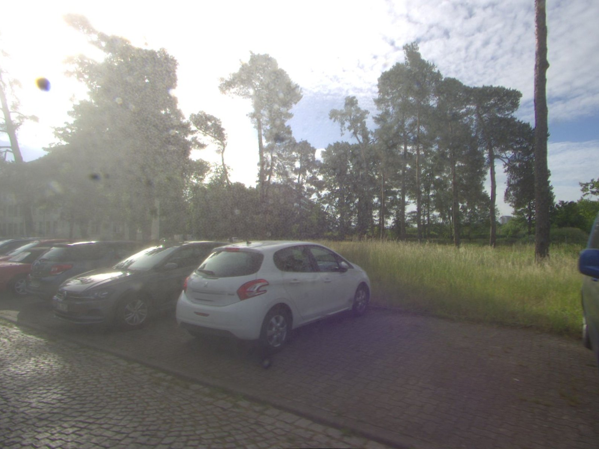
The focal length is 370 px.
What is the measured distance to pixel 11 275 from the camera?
981 cm

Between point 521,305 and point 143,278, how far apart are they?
7395 mm

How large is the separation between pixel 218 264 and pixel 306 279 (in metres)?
1.37

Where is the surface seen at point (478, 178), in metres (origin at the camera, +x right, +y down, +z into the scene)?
(20.21, -5.04, 40.49)

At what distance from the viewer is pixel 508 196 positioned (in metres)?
42.5

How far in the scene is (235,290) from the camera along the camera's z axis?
4.90m

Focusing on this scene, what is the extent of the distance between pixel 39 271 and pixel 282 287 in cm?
650

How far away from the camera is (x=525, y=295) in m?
6.46

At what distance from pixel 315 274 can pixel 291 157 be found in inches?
2374

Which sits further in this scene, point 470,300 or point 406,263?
point 406,263

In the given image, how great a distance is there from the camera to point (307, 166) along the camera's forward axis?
199ft

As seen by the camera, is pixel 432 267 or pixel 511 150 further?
pixel 511 150

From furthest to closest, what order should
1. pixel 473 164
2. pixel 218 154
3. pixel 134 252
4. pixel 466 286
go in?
pixel 218 154 > pixel 473 164 > pixel 466 286 > pixel 134 252

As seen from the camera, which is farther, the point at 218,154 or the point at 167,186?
the point at 218,154

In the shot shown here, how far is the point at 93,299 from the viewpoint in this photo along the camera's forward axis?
20.2 feet

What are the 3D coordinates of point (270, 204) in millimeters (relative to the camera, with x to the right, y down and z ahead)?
(-4902, -3279, 64840)

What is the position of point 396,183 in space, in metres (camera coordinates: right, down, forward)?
(16.16, -6.57, 60.26)

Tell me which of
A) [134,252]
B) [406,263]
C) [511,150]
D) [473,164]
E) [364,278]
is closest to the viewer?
[364,278]

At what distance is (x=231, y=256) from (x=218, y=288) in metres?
0.57

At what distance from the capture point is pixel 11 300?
968 cm

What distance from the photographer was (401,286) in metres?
9.07

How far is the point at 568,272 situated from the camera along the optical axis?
7.28m

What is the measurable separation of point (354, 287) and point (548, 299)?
3.89 metres
